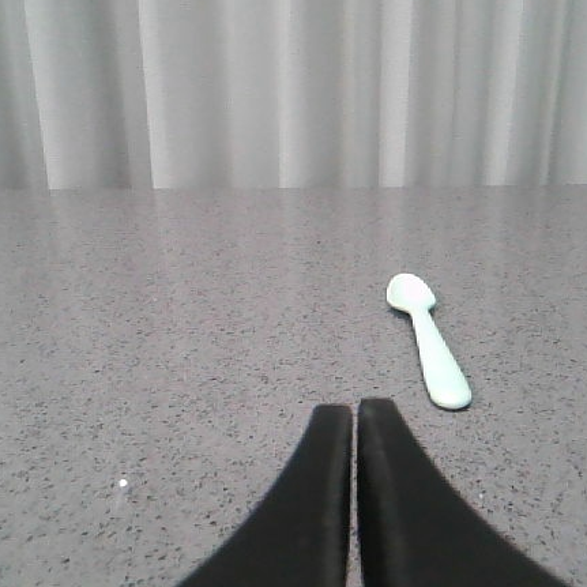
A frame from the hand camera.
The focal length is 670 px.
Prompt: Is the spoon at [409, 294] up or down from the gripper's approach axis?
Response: Down

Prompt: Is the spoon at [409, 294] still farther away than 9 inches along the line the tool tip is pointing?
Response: Yes

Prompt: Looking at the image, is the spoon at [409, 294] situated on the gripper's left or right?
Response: Right

